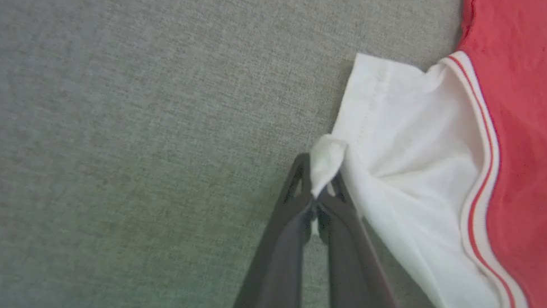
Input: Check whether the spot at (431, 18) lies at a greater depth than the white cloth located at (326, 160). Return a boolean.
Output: true
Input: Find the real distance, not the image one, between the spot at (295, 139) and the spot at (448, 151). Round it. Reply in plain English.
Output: Just about 9 centimeters.
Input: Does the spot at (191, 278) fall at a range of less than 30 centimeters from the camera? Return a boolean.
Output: true
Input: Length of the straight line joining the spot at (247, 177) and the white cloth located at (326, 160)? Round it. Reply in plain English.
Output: About 3 centimeters.
